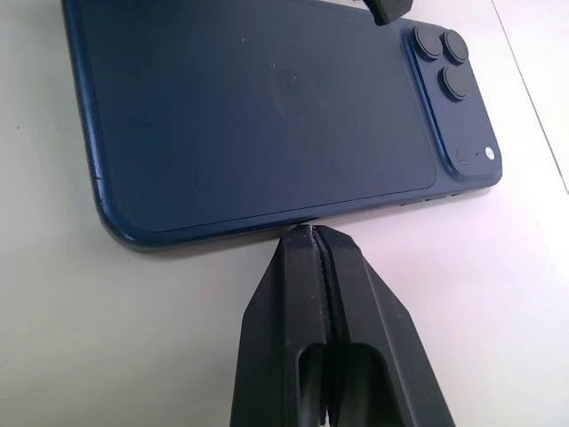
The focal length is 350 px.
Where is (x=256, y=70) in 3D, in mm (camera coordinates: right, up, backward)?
(-7, 44, -107)

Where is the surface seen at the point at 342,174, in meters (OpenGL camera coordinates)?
(0.020, 0.012, -0.112)

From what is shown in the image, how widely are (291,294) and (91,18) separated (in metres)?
0.09

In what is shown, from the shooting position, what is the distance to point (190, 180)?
3.54 inches

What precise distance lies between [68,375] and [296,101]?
0.10 m

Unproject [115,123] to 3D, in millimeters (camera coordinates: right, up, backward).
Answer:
(-40, 22, -86)

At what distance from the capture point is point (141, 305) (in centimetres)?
8.7

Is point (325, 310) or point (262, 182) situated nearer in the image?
point (325, 310)

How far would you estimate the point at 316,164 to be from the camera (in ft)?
0.35

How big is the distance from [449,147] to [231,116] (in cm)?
9.4

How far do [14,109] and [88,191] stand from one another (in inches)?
1.06

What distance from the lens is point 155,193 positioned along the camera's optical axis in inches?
3.38

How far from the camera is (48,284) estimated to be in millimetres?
82

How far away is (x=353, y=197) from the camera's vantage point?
0.366ft

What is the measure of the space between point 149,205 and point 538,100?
0.765 ft

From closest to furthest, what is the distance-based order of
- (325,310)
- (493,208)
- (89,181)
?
1. (325,310)
2. (89,181)
3. (493,208)

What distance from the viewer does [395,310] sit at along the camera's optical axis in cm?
6.6

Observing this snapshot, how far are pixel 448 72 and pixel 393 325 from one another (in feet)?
0.44

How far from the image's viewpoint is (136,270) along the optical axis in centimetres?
8.9

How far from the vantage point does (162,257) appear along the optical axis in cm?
9.1

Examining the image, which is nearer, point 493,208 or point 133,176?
point 133,176

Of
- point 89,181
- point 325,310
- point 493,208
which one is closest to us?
point 325,310
